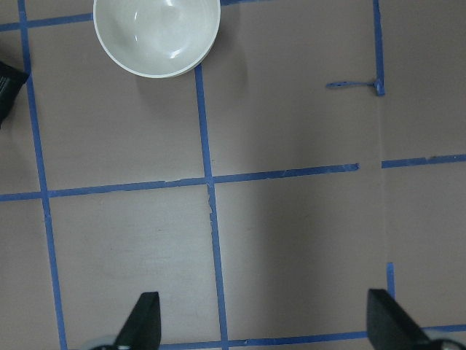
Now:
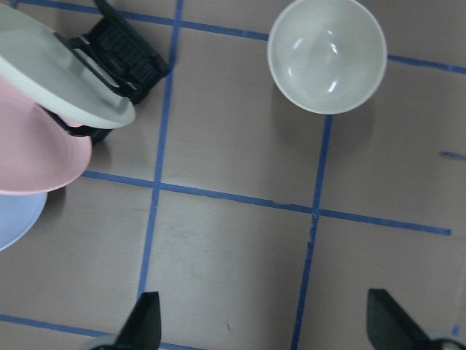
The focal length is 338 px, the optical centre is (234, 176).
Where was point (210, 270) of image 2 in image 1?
[119, 266]
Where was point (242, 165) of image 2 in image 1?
[122, 152]
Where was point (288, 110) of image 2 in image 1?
[154, 83]
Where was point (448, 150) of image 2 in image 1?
[333, 80]
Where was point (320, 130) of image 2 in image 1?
[192, 95]
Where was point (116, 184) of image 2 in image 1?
[6, 202]
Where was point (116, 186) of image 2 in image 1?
[7, 204]
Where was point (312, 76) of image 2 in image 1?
[166, 42]
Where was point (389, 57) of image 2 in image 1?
out of view
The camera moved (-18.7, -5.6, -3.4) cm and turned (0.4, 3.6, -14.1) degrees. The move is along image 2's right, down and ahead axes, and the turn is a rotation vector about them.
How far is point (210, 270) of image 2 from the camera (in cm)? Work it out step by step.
Match in image 1: (119, 266)
Lens distortion: small
Corrected for the turn = (119, 266) rotated by (-0.4, -3.6, 14.1) degrees = (75, 237)
Shift in x = 75 − 210 = -135 px
Pixels from centre = 75 − 234 = -159 px
Depth = (focal length × move right − pixels from centre × move ahead) ÷ shift = (338 × (-18.7) − (-159) × (-3.4)) ÷ (-135) = (-6320.6 − 540.6) ÷ (-135) = -6861.2 ÷ (-135) = 50.8 cm
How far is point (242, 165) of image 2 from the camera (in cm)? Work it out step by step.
Match in image 1: (122, 152)
Lens distortion: small
Corrected for the turn = (122, 152) rotated by (-0.4, -3.6, 14.1) degrees = (107, 124)
Shift in x = 107 − 242 = -135 px
Pixels from centre = 107 − 234 = -127 px
Depth = (focal length × move right − pixels from centre × move ahead) ÷ shift = (338 × (-18.7) − (-127) × (-3.4)) ÷ (-135) = (-6320.6 − 431.8) ÷ (-135) = -6752.4 ÷ (-135) = 50.0 cm
